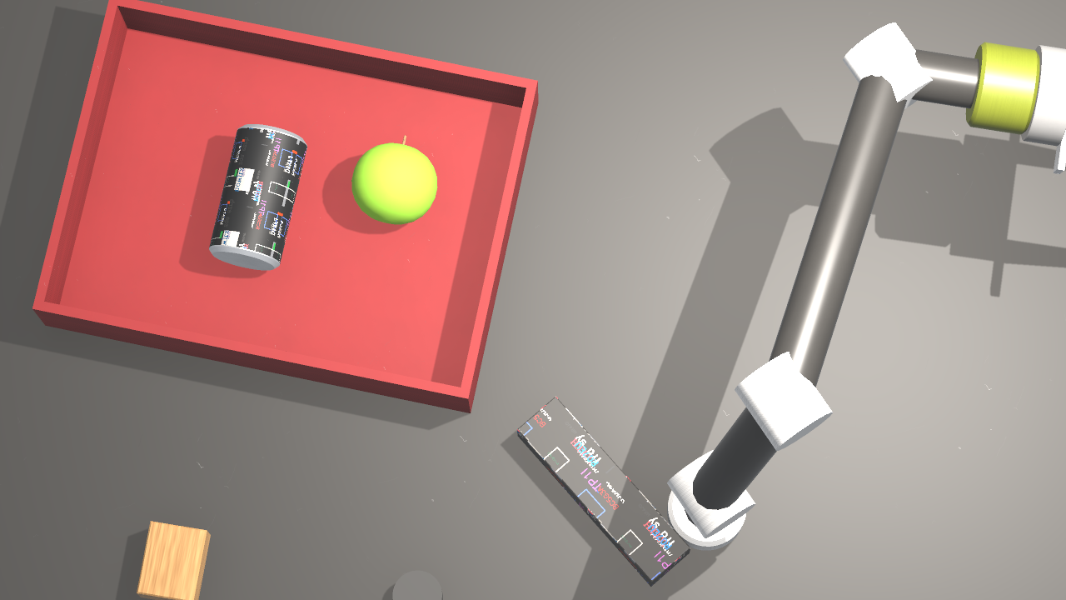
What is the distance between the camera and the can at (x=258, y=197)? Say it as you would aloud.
Ten feet.
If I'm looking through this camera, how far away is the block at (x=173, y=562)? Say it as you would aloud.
Ten feet.
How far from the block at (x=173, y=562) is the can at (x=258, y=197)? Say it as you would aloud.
One foot.
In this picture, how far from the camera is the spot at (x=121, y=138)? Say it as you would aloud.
Ten feet.
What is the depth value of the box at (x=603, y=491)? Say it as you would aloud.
Ten feet.
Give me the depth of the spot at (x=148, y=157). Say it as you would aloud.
Ten feet.
